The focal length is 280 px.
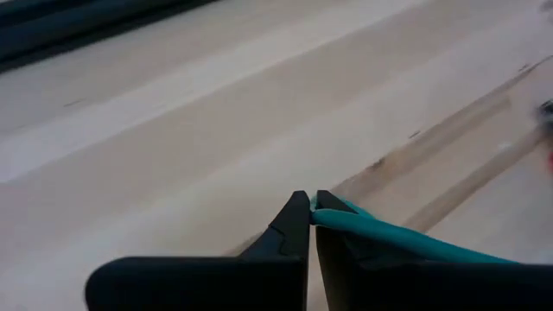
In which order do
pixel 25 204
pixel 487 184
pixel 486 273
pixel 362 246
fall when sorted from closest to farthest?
pixel 486 273, pixel 362 246, pixel 25 204, pixel 487 184

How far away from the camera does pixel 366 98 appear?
0.19 m

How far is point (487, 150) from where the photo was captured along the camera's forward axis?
0.690 ft

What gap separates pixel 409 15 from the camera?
0.21m

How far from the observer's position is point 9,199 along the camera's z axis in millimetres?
137

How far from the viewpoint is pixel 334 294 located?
74mm

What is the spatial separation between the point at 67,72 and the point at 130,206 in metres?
0.08

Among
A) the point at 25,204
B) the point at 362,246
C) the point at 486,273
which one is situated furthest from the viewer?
the point at 25,204

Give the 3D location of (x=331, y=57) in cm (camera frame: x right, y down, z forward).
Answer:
(3.6, -6.9, 19.1)

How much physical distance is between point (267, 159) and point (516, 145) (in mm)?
200

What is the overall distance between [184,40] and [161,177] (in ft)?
0.28

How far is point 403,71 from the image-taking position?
0.20 m

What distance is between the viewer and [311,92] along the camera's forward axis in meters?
0.18

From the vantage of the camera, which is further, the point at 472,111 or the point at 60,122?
the point at 472,111

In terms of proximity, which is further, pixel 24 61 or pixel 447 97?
pixel 447 97

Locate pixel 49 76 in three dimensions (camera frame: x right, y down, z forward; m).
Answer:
(-0.123, -0.044, 0.148)

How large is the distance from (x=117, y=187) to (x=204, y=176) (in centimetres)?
4.5

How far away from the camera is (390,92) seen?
19.7cm

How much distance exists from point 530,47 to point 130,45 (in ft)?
1.03

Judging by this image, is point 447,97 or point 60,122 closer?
point 60,122

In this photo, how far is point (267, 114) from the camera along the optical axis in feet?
0.57

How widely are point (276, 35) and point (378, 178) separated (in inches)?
4.56

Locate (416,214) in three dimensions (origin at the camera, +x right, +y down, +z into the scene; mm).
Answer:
(93, 38, 188)
